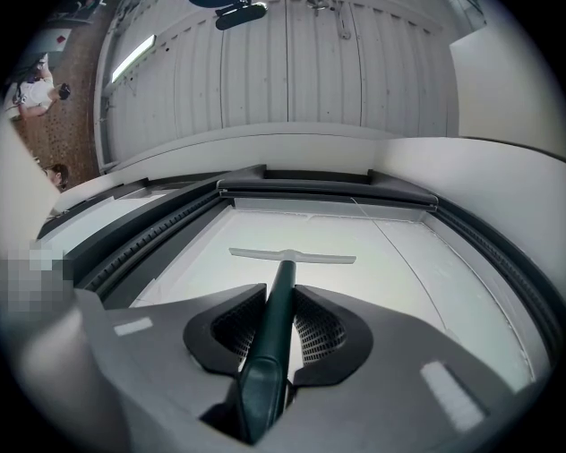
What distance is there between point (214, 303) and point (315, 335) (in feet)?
0.211

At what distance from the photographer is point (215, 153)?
1059 mm

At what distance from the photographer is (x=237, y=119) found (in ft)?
3.666

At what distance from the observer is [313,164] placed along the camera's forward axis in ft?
3.255

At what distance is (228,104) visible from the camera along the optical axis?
1.044m

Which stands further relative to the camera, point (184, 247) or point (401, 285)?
point (184, 247)

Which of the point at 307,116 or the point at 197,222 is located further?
the point at 307,116

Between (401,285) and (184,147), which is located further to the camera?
(184,147)

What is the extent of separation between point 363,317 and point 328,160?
1.107 metres

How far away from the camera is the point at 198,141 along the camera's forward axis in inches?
42.07

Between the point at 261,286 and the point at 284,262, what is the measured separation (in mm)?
51

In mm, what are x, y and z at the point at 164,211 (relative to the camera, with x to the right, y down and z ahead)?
(-256, -30, 240)

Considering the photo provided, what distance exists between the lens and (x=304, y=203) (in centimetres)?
40.7

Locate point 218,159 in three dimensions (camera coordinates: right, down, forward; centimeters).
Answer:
(-57.3, -59.2, 107.7)

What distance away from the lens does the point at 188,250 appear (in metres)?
0.269

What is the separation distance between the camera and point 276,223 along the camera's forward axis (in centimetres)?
38.6

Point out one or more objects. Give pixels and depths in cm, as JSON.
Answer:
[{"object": "dark green handle", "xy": [272, 338], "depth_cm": 7.0}]

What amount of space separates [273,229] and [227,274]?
0.556 ft
